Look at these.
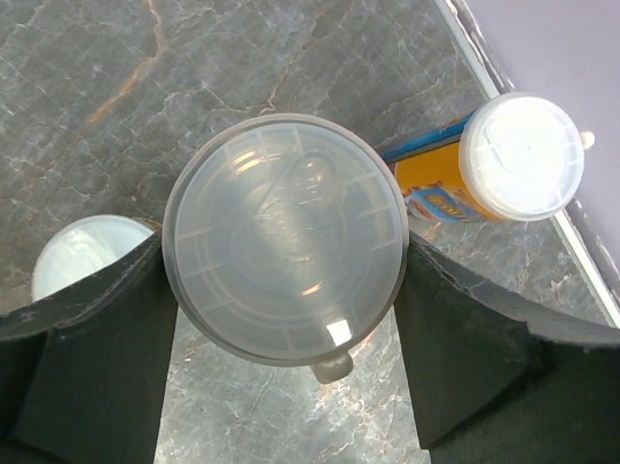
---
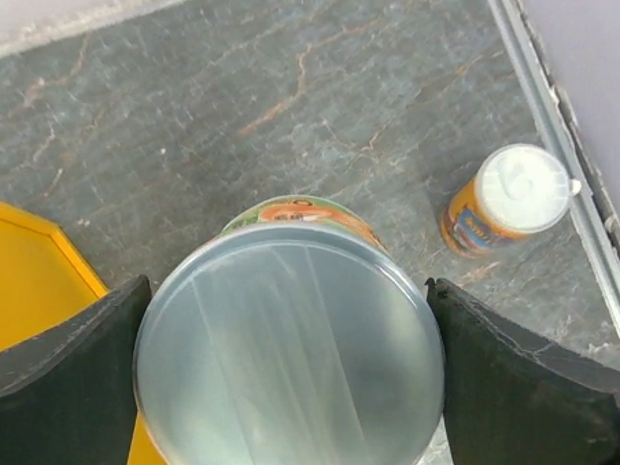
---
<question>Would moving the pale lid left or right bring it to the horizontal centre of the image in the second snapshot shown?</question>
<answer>left</answer>
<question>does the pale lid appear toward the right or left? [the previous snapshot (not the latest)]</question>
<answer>right</answer>
